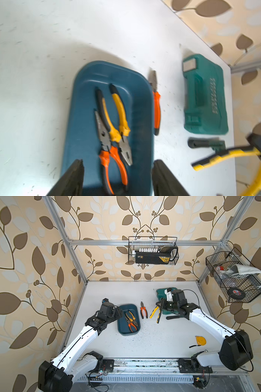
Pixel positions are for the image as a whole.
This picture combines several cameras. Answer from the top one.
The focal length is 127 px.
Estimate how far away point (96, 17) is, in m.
0.296
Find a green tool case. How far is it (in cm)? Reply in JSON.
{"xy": [205, 99], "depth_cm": 40.0}
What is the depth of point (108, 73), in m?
0.249
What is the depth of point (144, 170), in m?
0.248
